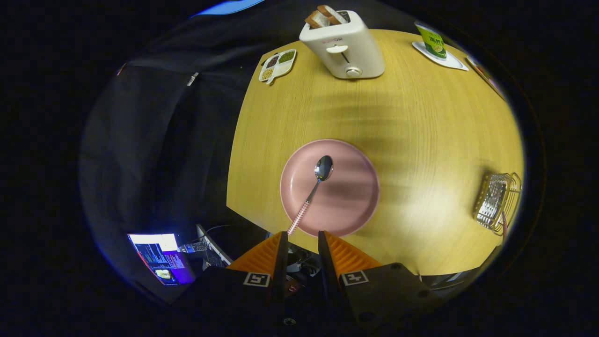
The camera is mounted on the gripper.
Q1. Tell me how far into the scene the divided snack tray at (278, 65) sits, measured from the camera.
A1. 41.8 centimeters

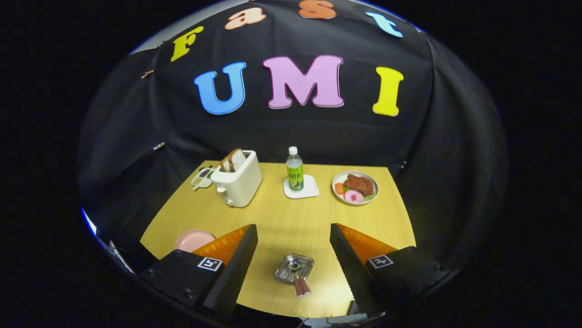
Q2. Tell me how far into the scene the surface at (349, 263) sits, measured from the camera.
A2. 8.5 centimeters

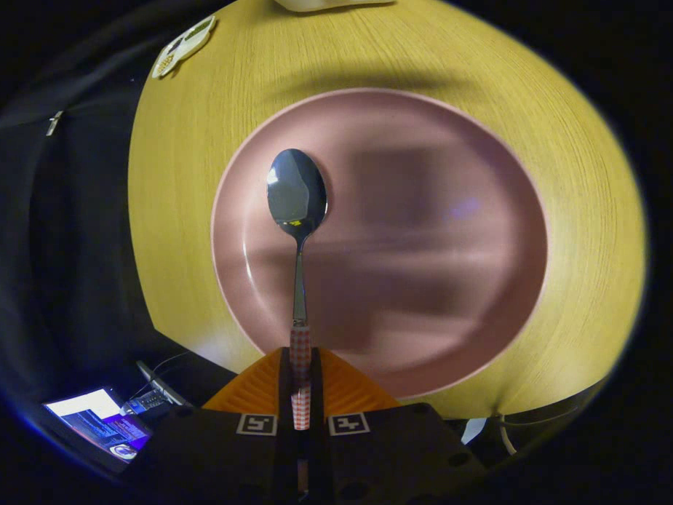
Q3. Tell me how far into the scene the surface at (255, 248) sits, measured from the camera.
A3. 17.6 centimeters

